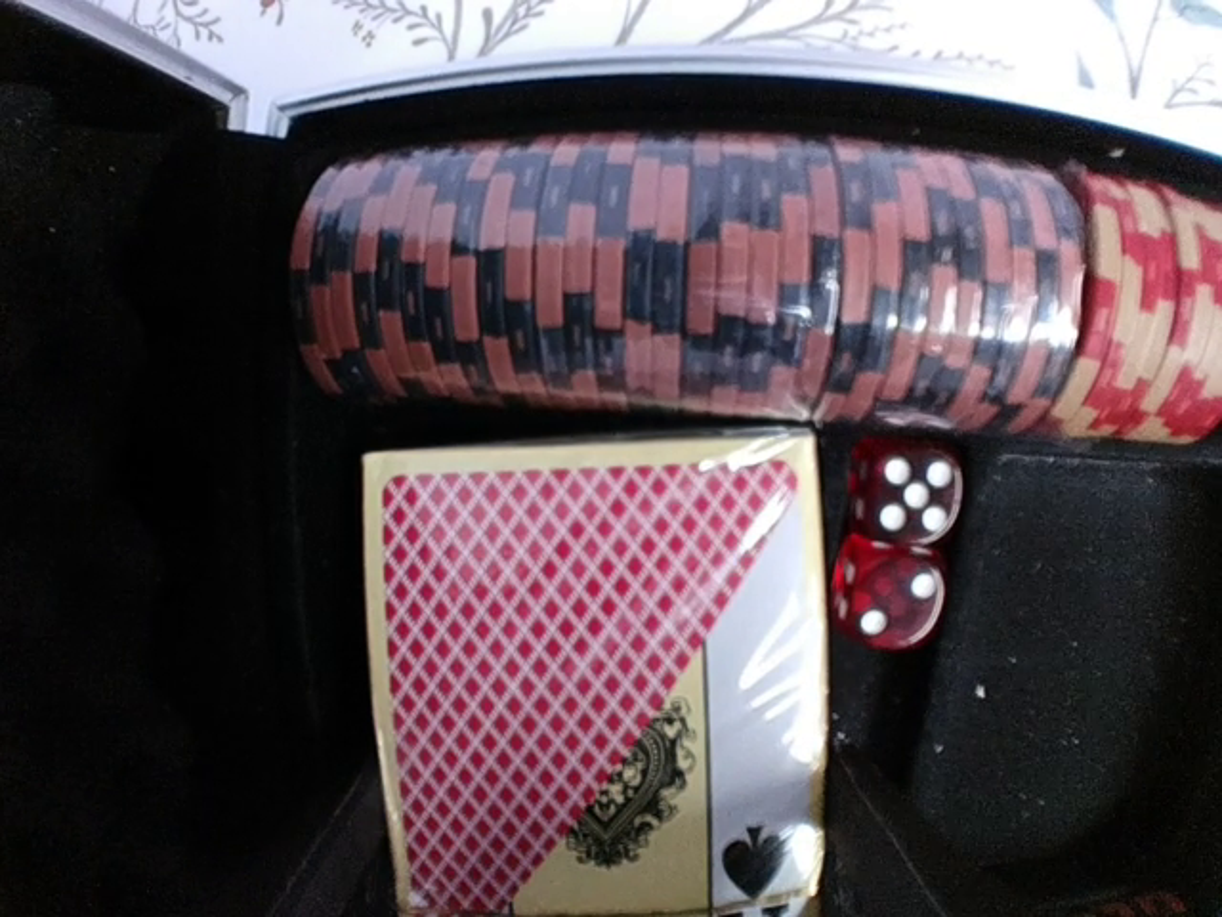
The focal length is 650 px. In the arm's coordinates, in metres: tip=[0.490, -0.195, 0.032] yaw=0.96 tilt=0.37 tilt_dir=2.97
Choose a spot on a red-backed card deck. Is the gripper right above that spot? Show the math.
Red-backed card deck: pixel (600, 635)
Spot straight below the gripper: (608, 779)
Offset right in the picture ≈ 0.002 m
Offset up in the picture ≈ 0.029 m
Picture right, in the arm's axes = (cos(yaw), sin(yaw)) = (cos(0.96), sin(0.96)) = (0.574, 0.819)
Picture up, in the arm's axes = (-sin(yaw), cos(yaw)) = (-0.819, 0.574)
Move = offset right · picture right + offset up · picture up = 0.002 · (0.574, 0.819) + 0.029 · (-0.819, 0.574) = (-0.023, 0.018) m
Goal = tip + move = (0.490, -0.195) + (-0.023, 0.018) = (0.467, -0.177) m
Length of the move = √((-0.023)² + 0.018²) = 0.029 m
Lined up (within 0.02 m)? 0.029 ≥ 0.02, so no
